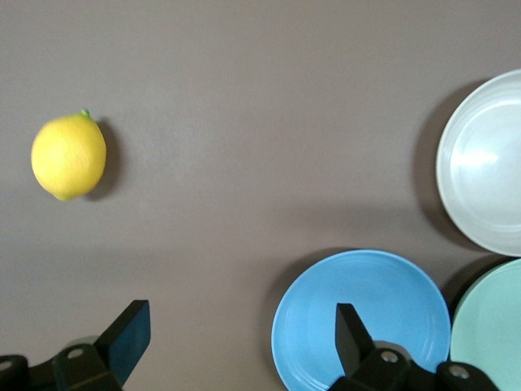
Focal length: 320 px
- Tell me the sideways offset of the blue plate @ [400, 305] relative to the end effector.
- right 168 mm
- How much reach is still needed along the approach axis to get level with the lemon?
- 135 mm
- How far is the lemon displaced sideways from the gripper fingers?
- left 170 mm
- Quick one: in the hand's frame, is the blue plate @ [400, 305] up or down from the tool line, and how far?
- down 77 mm
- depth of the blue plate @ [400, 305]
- 359 mm
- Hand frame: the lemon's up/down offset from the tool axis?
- up 98 mm
